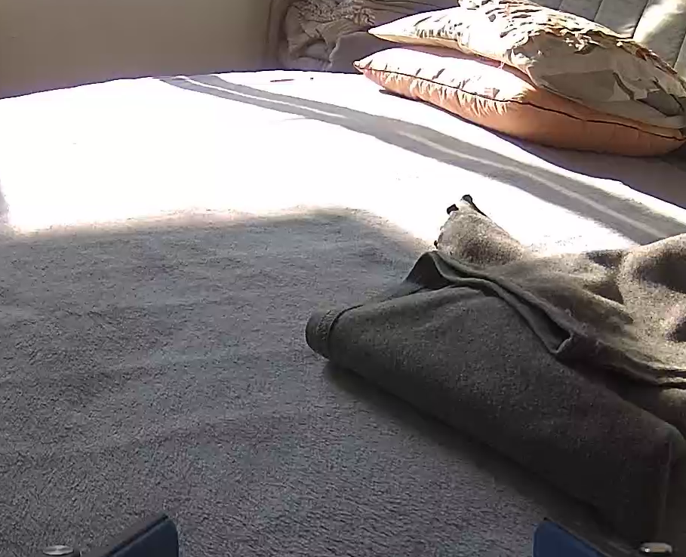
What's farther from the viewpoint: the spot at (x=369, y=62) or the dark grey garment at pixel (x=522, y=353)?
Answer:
spot at (x=369, y=62)
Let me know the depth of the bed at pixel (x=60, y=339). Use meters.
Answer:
0.285
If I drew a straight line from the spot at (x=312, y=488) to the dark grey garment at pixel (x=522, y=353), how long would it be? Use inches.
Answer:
4.2
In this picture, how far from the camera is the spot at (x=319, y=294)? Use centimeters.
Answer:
34.9
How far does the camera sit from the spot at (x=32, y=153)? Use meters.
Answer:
0.683
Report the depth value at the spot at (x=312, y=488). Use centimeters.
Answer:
20.0
